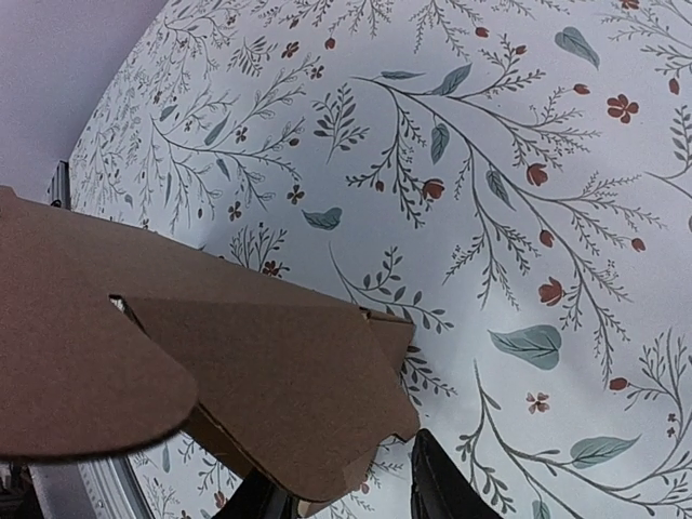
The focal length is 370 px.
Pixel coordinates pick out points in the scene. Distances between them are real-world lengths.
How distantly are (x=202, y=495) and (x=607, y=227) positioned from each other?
1.038 ft

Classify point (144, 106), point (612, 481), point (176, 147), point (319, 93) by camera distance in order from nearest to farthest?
point (612, 481)
point (319, 93)
point (176, 147)
point (144, 106)

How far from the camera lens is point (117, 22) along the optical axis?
1.443ft

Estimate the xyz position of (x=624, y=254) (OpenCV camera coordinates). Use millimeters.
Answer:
(122, -1, 131)

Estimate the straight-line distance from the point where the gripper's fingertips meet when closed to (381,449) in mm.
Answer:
93

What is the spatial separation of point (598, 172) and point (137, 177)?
40.3cm

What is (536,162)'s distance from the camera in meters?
0.157

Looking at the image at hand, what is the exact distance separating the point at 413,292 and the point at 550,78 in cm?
13.5

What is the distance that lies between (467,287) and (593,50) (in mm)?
148

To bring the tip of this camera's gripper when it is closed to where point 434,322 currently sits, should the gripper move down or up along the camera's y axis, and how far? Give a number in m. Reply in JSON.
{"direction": "up", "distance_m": 0.021}

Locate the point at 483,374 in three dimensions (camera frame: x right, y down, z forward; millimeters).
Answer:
(62, 53, 155)

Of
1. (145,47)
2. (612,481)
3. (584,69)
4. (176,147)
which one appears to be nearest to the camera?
(612,481)

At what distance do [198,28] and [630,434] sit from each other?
1.704 ft

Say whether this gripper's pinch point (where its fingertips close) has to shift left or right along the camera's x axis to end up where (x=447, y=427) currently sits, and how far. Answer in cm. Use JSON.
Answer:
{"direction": "right", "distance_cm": 4.6}

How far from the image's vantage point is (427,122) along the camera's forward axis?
0.190 meters

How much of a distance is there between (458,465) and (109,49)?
0.716 meters

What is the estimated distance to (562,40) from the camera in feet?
0.510

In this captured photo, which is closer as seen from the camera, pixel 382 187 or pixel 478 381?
pixel 478 381

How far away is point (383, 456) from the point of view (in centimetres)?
17.0

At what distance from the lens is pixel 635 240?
0.423 ft

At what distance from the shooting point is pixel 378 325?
6.14 inches

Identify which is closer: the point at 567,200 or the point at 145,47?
the point at 567,200

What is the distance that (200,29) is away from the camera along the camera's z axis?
0.351 meters

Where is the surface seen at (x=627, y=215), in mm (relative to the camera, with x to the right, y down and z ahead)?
(126, -19, 132)

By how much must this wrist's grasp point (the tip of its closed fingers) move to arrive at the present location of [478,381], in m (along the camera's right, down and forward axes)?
(0.058, 0.004, 0.062)

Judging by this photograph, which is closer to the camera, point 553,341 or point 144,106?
point 553,341

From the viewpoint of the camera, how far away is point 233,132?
0.272 m
